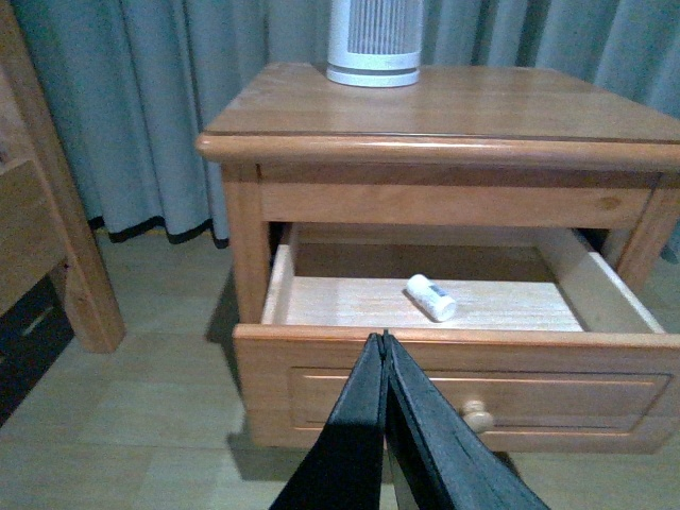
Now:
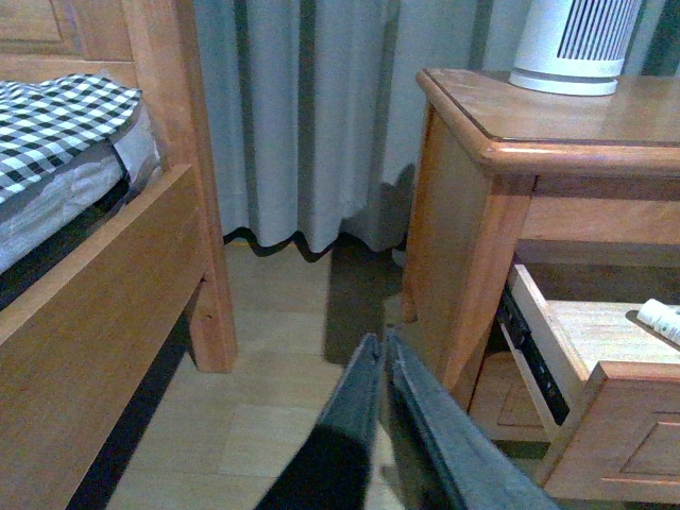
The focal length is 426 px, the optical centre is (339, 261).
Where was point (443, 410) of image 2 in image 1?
on the gripper
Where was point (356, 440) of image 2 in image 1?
on the gripper
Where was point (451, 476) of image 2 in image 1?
on the gripper
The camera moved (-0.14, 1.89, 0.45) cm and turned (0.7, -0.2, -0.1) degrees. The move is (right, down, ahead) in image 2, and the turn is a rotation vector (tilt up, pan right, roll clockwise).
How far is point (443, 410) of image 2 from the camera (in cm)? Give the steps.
Match in image 1: it moves with the camera, so can't triangulate
Depth by eye ~ 7.3 cm
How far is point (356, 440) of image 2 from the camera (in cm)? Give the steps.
Match in image 1: it moves with the camera, so can't triangulate
Depth by eye ~ 6.6 cm
